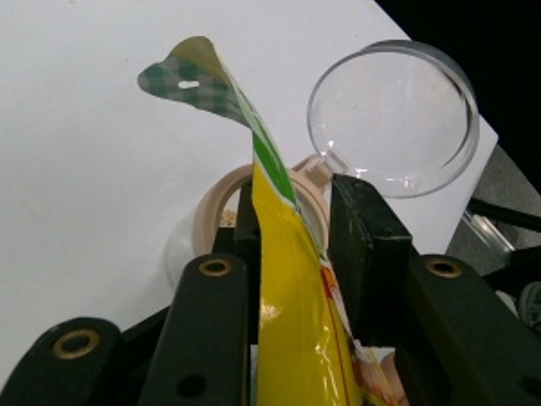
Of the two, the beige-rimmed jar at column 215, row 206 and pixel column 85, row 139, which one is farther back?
For the beige-rimmed jar at column 215, row 206 versus pixel column 85, row 139, the deeper object is pixel column 85, row 139.
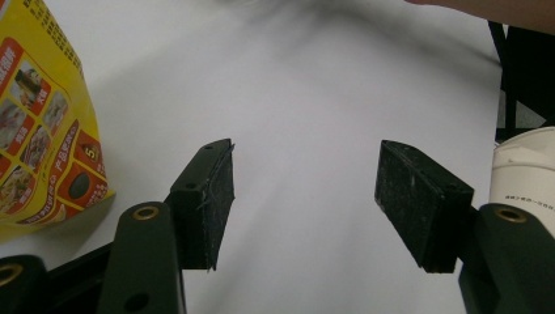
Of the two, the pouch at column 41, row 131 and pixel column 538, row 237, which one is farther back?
For the pouch at column 41, row 131 versus pixel column 538, row 237, the deeper object is the pouch at column 41, row 131.
